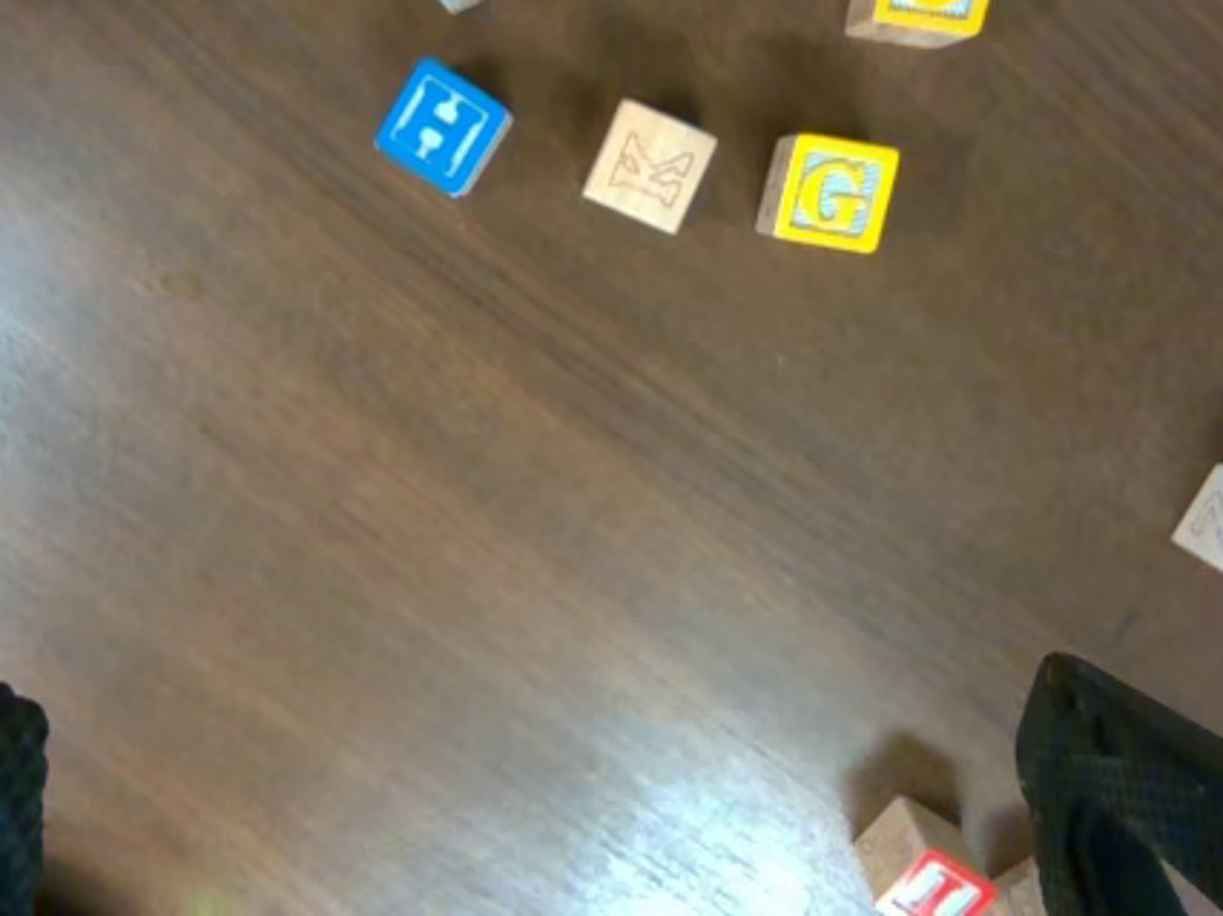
The blue-faced cube located at (449, 122) has a width of 3.2 centimetres.
The real width of the wooden cube located at (658, 153) is roughly 3.0 centimetres.
The actual distance between the wooden cube located at (658, 153) and the blue-faced cube located at (449, 122) is close to 6.3 centimetres.
The depth of the wooden cube located at (658, 153) is 27.5 centimetres.
